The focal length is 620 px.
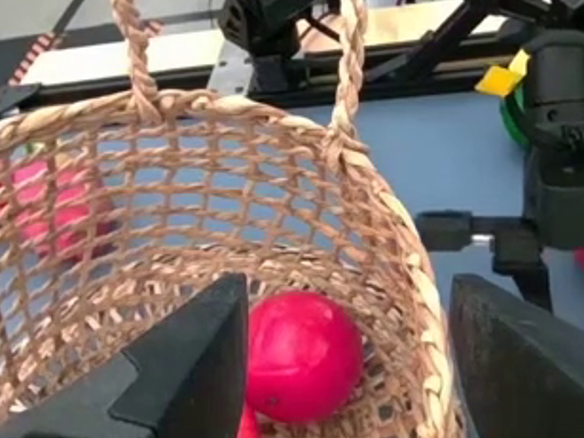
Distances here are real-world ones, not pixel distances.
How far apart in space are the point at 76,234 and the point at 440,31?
385 millimetres

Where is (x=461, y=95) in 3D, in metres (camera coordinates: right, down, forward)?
(0.172, -0.125, 0.620)

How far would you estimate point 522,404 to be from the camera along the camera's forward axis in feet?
0.259

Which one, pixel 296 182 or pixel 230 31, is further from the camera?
pixel 230 31

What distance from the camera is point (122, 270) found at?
484 mm

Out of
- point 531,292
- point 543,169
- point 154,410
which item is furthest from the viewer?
point 531,292

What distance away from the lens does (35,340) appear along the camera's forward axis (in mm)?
457

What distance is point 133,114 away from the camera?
0.336m

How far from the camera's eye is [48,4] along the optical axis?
3.110 meters

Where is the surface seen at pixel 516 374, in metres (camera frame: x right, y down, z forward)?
(0.029, 0.020, 0.080)

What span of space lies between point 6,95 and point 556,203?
2.377 feet

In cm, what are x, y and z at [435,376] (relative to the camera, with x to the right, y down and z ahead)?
(5.2, 5.8, 22.7)

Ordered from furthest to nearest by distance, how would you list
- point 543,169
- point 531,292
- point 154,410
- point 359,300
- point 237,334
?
point 359,300 → point 531,292 → point 543,169 → point 237,334 → point 154,410

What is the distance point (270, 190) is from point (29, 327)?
20.2cm

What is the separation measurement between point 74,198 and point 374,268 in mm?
196

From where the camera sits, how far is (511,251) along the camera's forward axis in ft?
1.144

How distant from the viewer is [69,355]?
1.568 ft

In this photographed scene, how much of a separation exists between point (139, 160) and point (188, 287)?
139 millimetres

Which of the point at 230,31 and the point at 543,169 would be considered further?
the point at 230,31

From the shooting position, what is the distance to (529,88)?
13.56 inches

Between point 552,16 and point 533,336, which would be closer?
point 533,336

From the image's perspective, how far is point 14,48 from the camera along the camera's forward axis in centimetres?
289.5

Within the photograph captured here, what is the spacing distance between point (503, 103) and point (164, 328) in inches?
20.63
